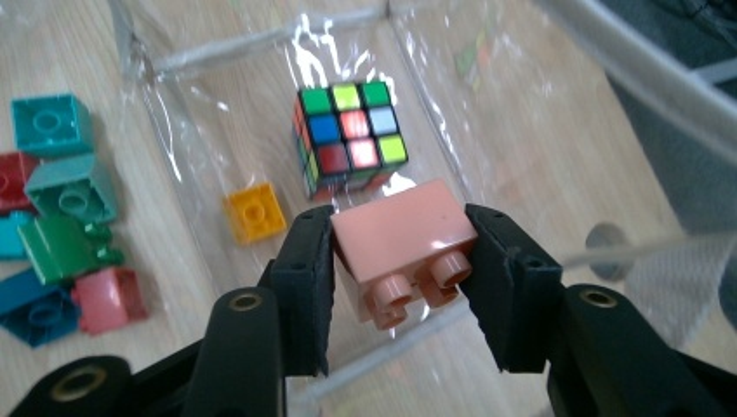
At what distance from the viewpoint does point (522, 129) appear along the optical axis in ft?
1.048

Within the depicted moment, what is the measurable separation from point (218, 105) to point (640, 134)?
14.69 inches

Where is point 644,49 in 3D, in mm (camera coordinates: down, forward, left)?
(-36, 85, -62)

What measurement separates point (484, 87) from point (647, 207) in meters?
0.183

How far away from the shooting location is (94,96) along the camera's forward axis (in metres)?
0.246

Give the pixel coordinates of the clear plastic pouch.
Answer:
(522, 112)

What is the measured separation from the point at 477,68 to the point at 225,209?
0.764 ft

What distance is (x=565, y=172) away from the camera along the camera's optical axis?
32.1 centimetres

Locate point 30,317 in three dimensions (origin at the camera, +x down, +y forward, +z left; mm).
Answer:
(57, 196, 176)

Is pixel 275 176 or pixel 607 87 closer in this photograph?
pixel 275 176

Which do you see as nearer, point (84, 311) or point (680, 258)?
point (680, 258)

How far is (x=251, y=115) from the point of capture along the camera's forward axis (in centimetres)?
26.7

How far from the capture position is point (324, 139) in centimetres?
21.5

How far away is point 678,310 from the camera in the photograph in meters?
0.120

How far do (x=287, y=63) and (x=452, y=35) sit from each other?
0.471ft

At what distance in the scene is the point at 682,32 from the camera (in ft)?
4.406

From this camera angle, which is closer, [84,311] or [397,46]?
[84,311]

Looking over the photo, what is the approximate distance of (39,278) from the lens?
0.198 metres

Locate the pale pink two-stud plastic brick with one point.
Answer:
[404,249]

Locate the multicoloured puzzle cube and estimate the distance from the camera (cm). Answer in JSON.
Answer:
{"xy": [348, 138], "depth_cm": 21.8}
